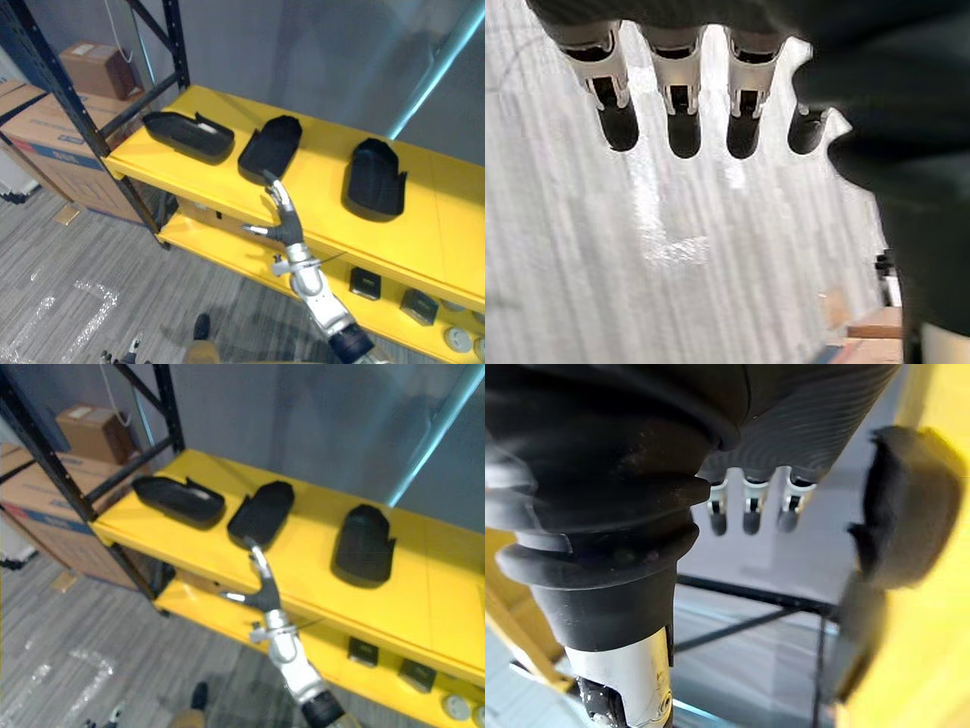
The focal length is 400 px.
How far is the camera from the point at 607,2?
0.272 feet

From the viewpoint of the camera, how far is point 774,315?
932 mm

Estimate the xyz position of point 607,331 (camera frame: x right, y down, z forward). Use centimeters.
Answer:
(-19.2, 24.0, 62.1)

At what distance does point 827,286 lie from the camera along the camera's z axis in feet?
3.78

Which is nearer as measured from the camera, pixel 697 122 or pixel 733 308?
pixel 697 122

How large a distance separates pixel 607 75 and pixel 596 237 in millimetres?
556

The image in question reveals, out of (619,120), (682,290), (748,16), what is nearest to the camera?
(748,16)

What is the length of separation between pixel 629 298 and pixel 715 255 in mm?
225

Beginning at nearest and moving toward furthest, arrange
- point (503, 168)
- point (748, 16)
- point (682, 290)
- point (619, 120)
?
point (748, 16), point (619, 120), point (503, 168), point (682, 290)

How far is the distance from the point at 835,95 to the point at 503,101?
659 mm

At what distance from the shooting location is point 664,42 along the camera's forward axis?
4.52 inches

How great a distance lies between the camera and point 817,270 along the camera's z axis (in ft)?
3.68

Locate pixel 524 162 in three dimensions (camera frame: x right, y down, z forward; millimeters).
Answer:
(-306, -29, 602)

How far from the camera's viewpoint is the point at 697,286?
2.538 feet

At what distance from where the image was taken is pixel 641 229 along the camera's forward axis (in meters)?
0.71

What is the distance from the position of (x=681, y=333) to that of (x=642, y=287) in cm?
12.3

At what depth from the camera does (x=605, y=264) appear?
0.64 metres

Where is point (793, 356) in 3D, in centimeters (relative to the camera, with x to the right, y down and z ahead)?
(16.2, 43.2, 95.5)

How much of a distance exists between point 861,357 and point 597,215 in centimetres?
75.0

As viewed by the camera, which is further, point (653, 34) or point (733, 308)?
point (733, 308)

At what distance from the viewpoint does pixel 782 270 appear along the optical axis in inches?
39.22

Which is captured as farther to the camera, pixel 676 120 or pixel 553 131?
pixel 553 131

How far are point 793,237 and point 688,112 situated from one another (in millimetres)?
922
